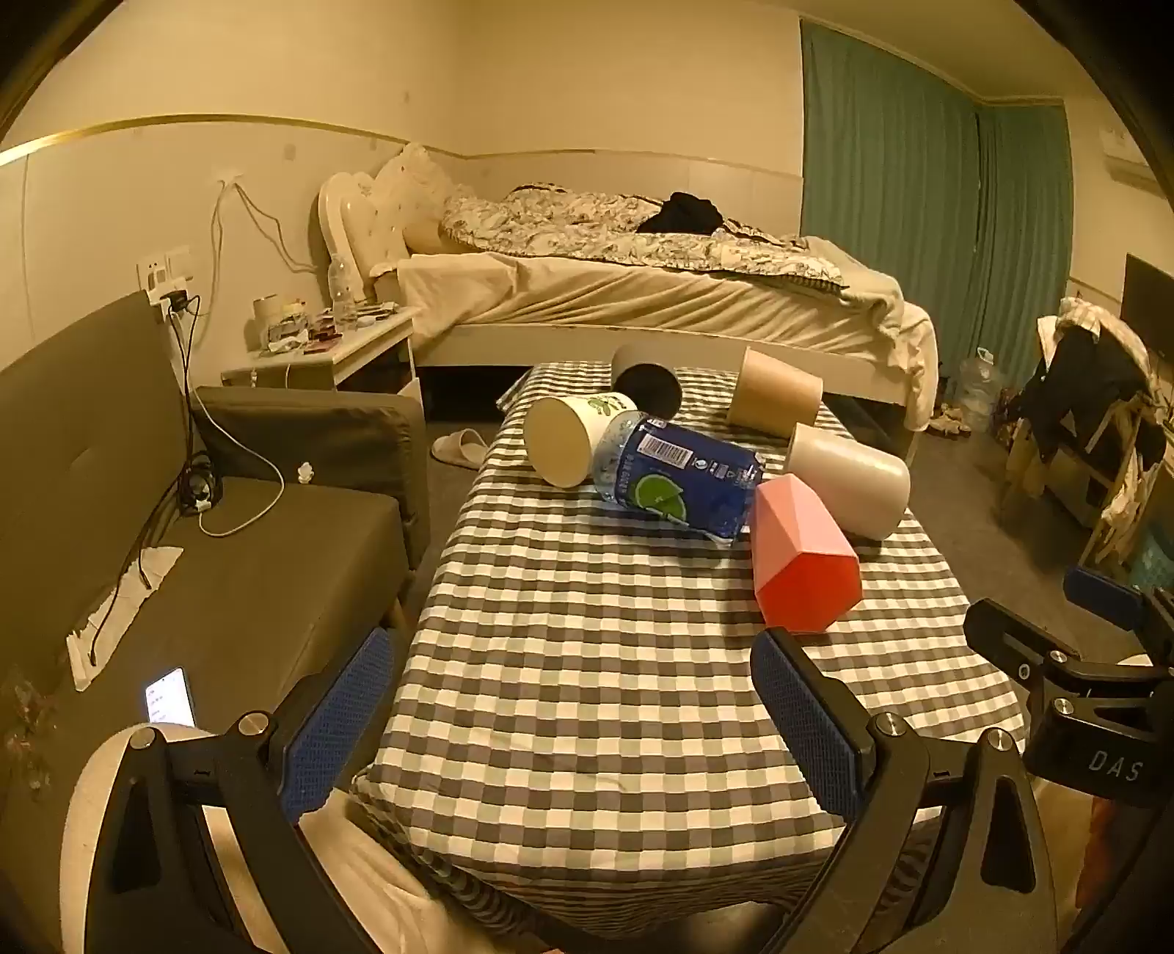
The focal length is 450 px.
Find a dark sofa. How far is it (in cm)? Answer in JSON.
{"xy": [192, 551], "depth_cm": 55.8}
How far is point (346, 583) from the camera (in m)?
0.58
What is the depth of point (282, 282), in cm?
103.0
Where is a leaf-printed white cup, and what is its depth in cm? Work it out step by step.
Location: (573, 441)
Opposite edges: (537, 473), (598, 393)
Apparent size = √((598 − 537)² + (473 − 393)²) = 101 px
Physical size ≈ 8.0 cm
Depth = focal length × physical size ÷ apparent size = 450 × 8.0 ÷ 101 = 35.6 cm
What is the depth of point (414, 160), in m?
1.50
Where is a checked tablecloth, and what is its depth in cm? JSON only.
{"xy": [588, 698], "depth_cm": 21.1}
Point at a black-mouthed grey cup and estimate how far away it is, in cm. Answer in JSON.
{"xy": [646, 382], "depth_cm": 42.3}
